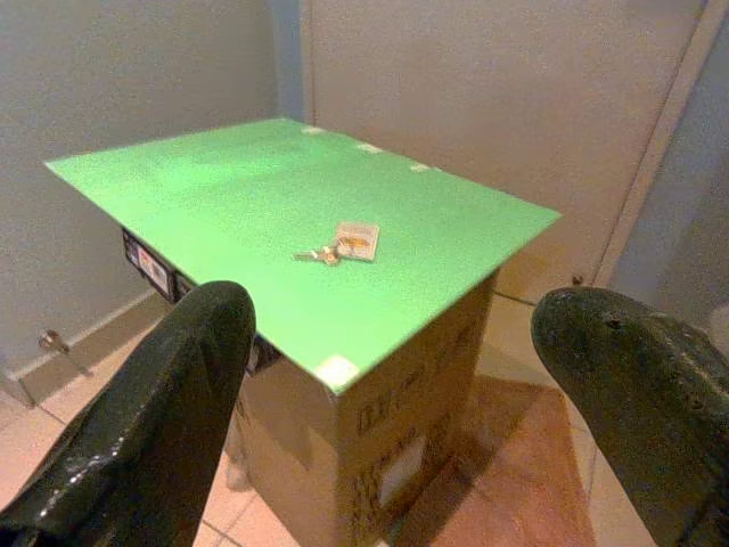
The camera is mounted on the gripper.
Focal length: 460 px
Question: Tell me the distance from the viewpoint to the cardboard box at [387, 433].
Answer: Roughly 585 millimeters.

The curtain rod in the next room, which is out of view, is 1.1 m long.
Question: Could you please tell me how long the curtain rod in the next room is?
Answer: The curtain rod in the next room is 1.1 m long.

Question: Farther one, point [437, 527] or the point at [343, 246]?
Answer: Point [437, 527].

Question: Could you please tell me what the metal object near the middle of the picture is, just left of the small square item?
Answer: A key

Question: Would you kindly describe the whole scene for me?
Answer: A flat board rests on top of a cardboard box, with a few small items lying on it. The box stands on a tiled floor beside a mat, with a wall and what looks like a door behind it. Two dark gripper fingers reach in from the lower left and right.

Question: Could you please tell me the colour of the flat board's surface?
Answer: The flat board's surface is green.

